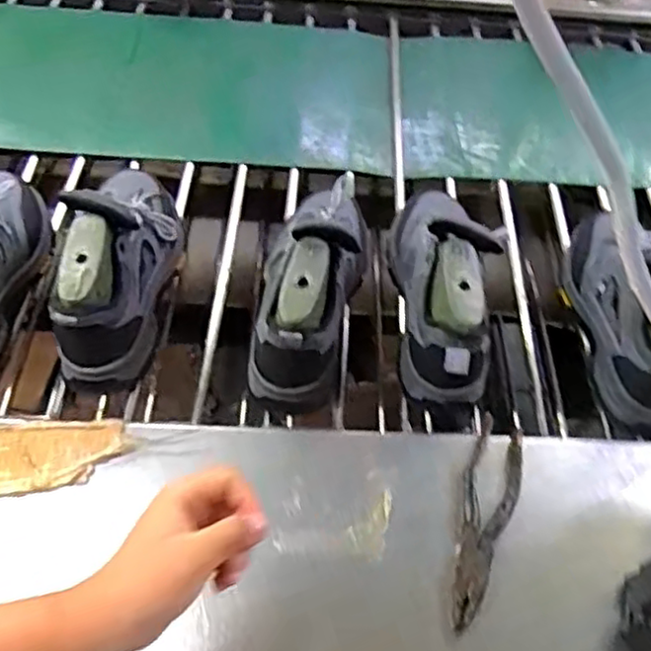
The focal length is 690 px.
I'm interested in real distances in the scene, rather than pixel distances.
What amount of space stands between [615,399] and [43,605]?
57.7cm

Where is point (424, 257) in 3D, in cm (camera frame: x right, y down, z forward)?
(10.6, -7.3, 72.9)

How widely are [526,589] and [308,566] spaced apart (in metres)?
0.187

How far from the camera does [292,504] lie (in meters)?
0.618

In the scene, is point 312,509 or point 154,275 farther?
point 154,275

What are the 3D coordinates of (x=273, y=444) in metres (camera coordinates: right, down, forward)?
(-0.049, 0.111, 0.661)

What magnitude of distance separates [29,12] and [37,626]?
3.633 ft

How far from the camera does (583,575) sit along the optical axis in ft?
1.988

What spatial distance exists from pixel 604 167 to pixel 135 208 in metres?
0.585

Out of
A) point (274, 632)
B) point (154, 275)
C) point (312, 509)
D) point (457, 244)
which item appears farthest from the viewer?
point (154, 275)

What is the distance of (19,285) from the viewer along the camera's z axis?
0.774 metres

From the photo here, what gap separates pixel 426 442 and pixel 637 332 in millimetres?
242

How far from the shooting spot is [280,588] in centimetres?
57.6

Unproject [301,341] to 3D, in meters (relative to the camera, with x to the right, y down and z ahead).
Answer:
(-0.021, 0.014, 0.631)

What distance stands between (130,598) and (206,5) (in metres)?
1.079

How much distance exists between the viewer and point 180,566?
41.1 cm

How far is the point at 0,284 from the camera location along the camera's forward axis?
2.450ft

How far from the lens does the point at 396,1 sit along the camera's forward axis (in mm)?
1205

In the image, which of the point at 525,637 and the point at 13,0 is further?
the point at 13,0

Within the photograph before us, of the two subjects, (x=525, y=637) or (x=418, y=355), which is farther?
(x=418, y=355)

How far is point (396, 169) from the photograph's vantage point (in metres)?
0.978

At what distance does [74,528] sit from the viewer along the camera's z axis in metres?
0.631

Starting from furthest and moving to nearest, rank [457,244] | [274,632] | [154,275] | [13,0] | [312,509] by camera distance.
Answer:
[13,0]
[154,275]
[457,244]
[312,509]
[274,632]
